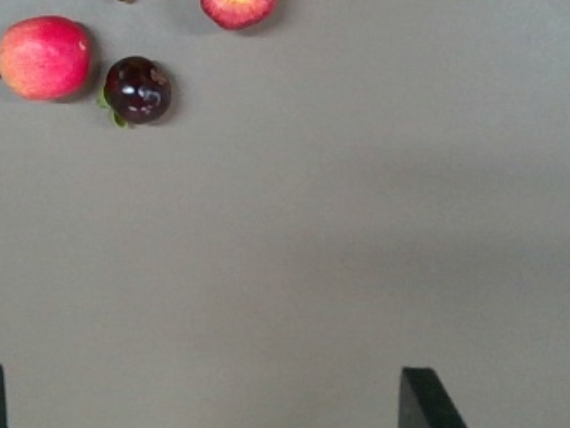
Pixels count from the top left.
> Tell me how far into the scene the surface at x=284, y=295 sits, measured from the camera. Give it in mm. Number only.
671
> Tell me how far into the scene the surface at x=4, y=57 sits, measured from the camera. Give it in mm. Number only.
547
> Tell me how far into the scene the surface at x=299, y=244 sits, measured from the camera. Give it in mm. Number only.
660
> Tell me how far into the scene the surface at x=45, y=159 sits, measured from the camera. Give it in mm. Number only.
631
